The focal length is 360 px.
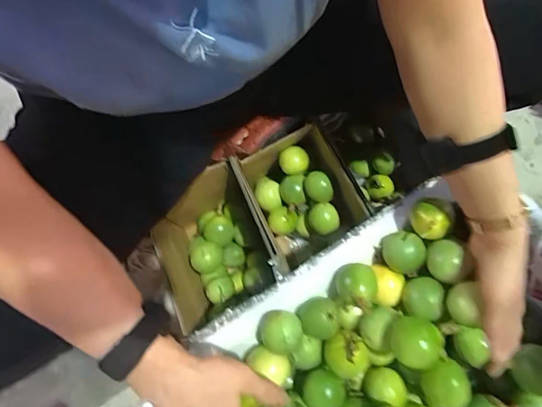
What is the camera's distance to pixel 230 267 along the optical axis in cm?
65.5

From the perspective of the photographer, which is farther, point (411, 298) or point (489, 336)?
point (411, 298)

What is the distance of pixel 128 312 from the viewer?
305mm

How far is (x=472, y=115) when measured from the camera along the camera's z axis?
0.299m

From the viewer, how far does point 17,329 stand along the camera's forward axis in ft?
1.078

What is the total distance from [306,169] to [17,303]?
405mm

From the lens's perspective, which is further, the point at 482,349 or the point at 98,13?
the point at 482,349

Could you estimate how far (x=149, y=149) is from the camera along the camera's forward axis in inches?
17.03

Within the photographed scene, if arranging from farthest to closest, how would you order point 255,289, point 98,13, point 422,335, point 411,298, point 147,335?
point 255,289, point 411,298, point 422,335, point 147,335, point 98,13

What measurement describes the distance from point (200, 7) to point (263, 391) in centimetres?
33.8

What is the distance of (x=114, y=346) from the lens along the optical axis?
293mm

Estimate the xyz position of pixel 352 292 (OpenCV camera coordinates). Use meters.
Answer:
(0.091, 0.098, 0.394)

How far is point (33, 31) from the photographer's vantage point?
21.0 cm

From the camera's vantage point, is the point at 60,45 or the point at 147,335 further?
the point at 147,335

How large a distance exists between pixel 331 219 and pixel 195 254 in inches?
8.53

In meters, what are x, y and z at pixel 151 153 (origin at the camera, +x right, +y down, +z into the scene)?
(-0.139, -0.059, 0.433)

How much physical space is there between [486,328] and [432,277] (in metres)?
0.078

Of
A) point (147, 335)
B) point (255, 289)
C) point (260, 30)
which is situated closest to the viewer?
point (260, 30)

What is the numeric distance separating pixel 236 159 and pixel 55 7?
1.063 feet

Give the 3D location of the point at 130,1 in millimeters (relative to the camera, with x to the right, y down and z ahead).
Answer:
(-83, -120, 219)

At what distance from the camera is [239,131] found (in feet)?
1.701

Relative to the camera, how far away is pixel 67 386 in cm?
57.3

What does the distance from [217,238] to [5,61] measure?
418 millimetres
